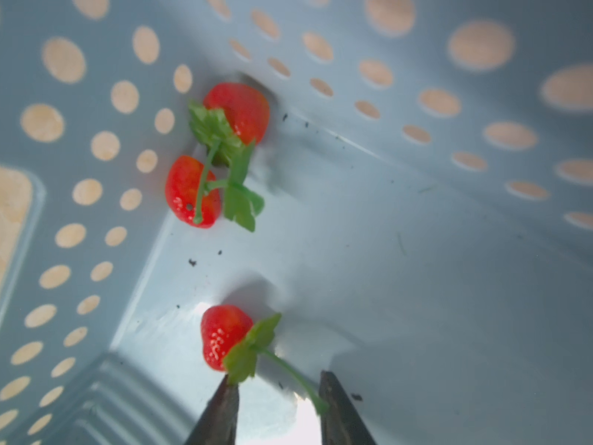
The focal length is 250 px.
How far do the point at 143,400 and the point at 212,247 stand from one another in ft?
0.261

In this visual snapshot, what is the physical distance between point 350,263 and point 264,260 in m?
0.034

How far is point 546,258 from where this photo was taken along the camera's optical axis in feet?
0.274

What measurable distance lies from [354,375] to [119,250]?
0.337ft

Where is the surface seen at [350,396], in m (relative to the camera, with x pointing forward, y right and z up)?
(0.094, 0.020, -0.062)

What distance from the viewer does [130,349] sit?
0.115 meters

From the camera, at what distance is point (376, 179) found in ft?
0.307

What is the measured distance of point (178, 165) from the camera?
3.82 inches

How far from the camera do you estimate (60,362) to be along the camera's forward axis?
9.5 centimetres

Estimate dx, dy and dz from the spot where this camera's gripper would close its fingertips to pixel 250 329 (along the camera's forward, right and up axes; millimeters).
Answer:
(5, -13, 14)

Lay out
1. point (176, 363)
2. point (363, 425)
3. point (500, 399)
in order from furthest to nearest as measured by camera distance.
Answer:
1. point (176, 363)
2. point (500, 399)
3. point (363, 425)

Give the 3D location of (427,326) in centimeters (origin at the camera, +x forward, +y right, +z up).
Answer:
(8.9, 4.6, -3.4)

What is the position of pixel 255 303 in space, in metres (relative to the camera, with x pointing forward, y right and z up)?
(0.102, -0.017, -0.031)

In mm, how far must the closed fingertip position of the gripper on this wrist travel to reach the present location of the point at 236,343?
21

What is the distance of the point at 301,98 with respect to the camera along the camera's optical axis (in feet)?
0.283

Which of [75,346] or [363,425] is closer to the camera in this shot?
[363,425]

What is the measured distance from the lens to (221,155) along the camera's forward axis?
93 millimetres

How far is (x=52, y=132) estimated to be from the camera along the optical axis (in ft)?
0.207

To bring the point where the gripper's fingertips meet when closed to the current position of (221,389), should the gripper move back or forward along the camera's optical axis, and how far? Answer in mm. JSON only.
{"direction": "back", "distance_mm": 18}

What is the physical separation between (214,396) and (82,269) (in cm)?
6.4

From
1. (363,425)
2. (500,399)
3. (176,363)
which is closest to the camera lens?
(363,425)

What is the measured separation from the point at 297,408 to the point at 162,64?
0.127 m

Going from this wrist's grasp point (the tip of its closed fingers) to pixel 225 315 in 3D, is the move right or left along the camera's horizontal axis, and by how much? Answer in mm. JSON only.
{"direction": "left", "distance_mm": 23}

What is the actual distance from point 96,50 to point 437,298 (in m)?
0.124

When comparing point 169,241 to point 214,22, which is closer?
point 214,22

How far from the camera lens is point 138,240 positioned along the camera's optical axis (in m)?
0.102
